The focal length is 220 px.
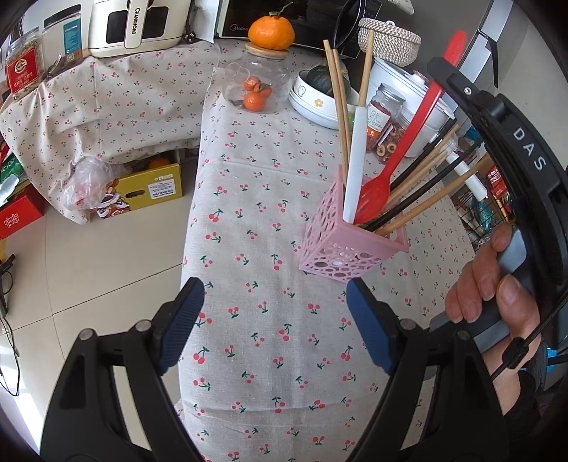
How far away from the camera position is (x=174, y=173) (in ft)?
1.684

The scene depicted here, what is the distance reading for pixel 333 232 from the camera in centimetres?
17.2

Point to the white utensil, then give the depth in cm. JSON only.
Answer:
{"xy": [355, 167], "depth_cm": 12.6}

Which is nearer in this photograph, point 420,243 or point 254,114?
point 420,243

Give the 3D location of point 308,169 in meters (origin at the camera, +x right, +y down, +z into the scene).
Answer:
(0.053, -0.085, 0.331)

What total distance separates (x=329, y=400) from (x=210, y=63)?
631 millimetres

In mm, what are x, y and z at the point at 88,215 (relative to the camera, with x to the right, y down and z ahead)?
(-539, -23, 462)

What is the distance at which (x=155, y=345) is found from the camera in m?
0.062

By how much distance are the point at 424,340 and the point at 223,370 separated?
171mm

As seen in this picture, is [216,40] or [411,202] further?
[216,40]

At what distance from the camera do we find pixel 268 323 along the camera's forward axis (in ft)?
0.655

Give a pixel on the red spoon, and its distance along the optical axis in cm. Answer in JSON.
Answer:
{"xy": [376, 192], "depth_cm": 15.7}

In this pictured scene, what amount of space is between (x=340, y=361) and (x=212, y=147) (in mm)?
334

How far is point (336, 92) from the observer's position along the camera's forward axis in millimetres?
147

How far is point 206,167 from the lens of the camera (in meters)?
0.291

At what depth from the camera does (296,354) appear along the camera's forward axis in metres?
0.188

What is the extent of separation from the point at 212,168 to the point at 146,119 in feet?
0.957

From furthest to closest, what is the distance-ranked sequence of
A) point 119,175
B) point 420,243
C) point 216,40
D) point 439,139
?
point 119,175 → point 216,40 → point 420,243 → point 439,139

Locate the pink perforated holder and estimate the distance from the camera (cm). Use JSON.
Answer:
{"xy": [340, 249], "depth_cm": 19.2}

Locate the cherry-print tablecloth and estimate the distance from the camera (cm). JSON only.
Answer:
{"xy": [255, 213], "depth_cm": 26.3}

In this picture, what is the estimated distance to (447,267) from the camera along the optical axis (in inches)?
12.24
